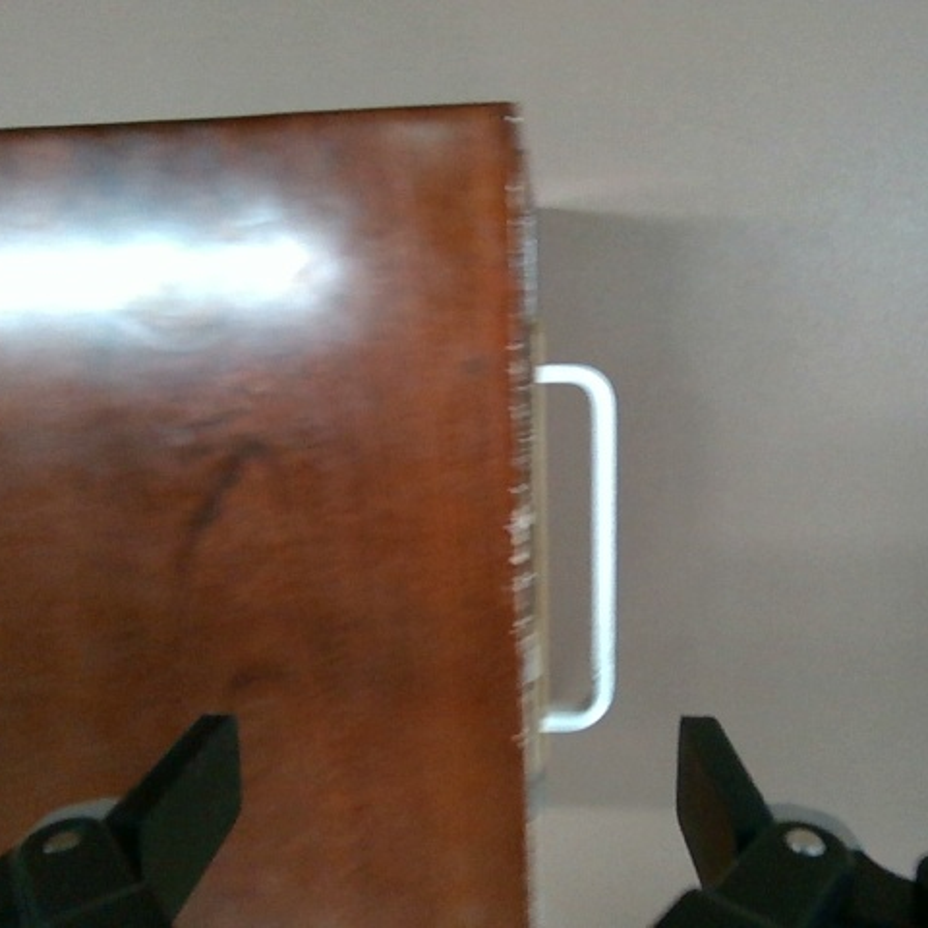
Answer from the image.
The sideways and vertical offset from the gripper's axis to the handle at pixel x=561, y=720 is 0.049 m right and 0.138 m down.
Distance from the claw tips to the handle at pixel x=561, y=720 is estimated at 0.368 m.
